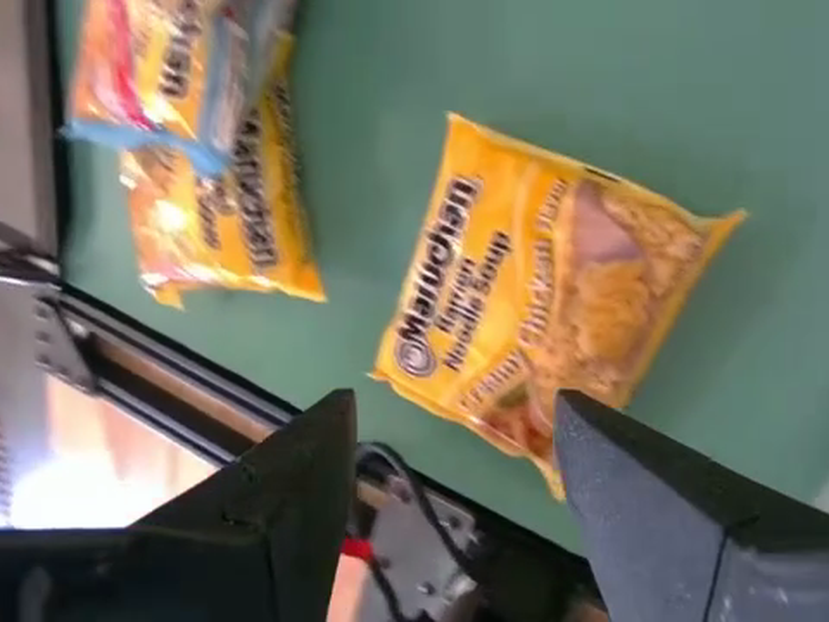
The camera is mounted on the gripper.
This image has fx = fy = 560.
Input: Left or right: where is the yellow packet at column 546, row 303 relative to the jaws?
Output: Right.
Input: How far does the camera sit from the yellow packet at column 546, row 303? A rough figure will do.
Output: Approx. 23 centimeters.
